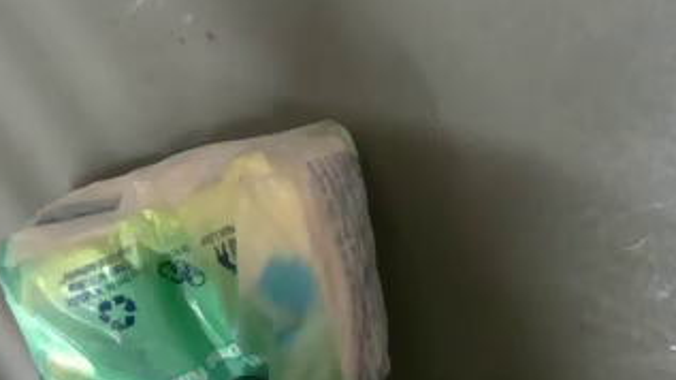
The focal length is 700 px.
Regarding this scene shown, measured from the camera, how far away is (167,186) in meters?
0.090

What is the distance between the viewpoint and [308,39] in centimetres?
9.9

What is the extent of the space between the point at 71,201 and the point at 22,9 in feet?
0.107

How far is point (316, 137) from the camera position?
0.312ft

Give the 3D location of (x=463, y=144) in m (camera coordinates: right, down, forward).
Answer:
(0.018, -0.007, 0.099)

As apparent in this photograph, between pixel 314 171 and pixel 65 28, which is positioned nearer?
pixel 314 171

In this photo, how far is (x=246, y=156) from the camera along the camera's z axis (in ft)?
0.277

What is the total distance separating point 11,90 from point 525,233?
0.083m

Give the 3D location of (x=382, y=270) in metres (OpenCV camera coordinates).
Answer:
(0.007, 0.012, 0.104)

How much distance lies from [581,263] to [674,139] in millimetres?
21

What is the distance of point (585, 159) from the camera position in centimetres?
9.6

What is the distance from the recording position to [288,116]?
102 millimetres

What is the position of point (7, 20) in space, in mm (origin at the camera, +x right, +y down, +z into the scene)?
(-52, -27, 107)

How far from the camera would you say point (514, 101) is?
0.316 feet

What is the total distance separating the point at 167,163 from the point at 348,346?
3.7 cm

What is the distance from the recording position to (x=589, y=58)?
9.4 centimetres

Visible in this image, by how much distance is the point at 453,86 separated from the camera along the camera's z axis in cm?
9.7

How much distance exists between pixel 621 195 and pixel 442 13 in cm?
3.5

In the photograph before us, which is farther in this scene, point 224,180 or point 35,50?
point 35,50
